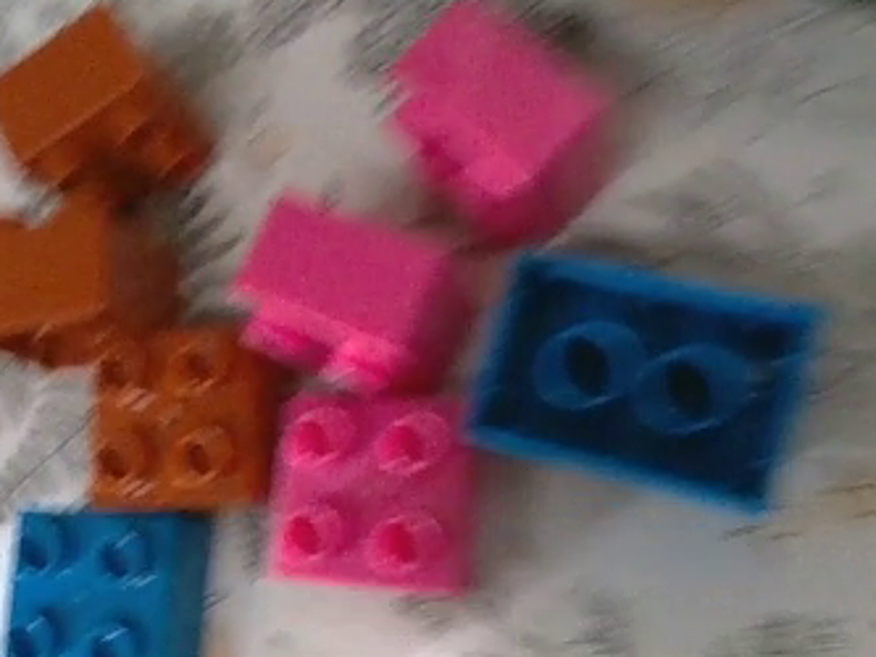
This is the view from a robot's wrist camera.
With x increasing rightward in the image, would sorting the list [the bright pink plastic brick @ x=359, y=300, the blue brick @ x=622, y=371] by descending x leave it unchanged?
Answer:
No
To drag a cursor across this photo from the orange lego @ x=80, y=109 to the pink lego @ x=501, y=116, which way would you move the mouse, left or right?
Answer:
Right
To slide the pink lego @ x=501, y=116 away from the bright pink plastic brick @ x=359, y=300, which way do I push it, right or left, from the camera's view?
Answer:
Right
